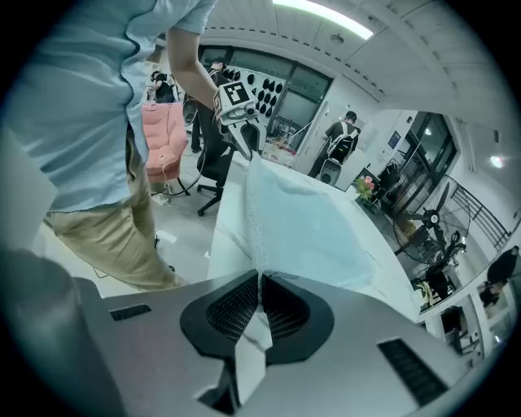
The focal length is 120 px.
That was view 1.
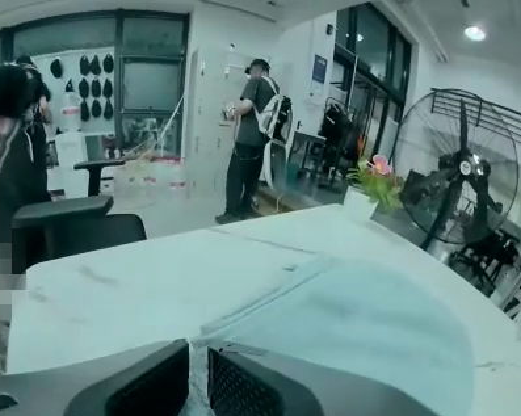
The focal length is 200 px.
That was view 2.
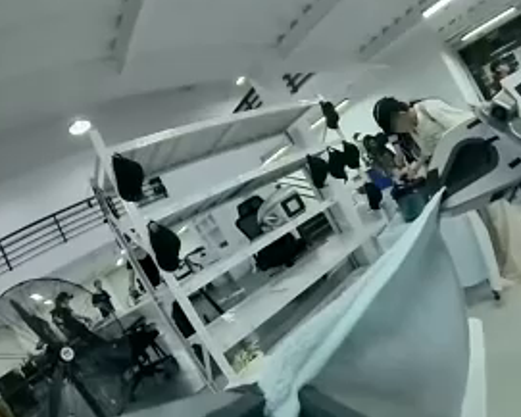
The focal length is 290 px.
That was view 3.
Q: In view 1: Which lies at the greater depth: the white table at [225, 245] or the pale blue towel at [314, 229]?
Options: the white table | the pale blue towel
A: the pale blue towel
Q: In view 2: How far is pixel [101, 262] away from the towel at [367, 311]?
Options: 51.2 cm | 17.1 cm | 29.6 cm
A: 29.6 cm
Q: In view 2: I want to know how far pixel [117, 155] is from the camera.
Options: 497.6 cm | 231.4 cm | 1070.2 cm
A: 231.4 cm
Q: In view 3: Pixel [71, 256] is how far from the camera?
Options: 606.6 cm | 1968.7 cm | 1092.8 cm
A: 606.6 cm
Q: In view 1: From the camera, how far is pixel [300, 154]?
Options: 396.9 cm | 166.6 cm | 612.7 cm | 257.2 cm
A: 257.2 cm
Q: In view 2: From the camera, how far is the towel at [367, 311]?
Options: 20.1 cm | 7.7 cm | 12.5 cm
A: 20.1 cm
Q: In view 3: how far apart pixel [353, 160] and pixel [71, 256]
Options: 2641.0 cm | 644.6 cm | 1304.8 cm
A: 644.6 cm
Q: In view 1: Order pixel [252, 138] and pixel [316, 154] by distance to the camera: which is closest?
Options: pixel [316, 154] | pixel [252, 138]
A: pixel [252, 138]
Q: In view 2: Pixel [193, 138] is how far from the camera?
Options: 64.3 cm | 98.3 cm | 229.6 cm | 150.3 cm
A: 229.6 cm
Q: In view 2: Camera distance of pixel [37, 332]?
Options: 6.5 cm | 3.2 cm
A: 6.5 cm
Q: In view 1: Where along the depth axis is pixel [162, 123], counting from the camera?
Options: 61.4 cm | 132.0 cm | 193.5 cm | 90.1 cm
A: 90.1 cm
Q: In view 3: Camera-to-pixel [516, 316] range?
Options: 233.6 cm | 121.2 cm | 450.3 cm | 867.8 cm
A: 121.2 cm
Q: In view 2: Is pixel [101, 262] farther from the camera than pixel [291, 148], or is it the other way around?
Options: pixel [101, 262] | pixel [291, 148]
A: pixel [291, 148]
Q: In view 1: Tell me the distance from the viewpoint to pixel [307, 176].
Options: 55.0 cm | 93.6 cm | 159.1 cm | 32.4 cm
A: 55.0 cm
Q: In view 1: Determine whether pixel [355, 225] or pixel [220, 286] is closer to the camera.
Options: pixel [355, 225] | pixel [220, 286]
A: pixel [220, 286]
